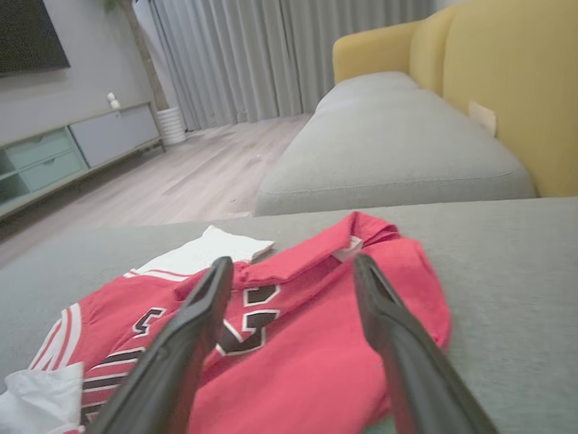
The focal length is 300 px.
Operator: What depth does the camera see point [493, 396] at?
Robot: Approx. 16 centimetres.
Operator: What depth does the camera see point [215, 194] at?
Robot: Approx. 168 centimetres.
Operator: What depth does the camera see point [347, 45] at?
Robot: Approx. 254 centimetres.
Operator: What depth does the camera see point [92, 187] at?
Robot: Approx. 235 centimetres.
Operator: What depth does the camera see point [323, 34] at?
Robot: Approx. 325 centimetres.
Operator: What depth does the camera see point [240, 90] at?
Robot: Approx. 369 centimetres.
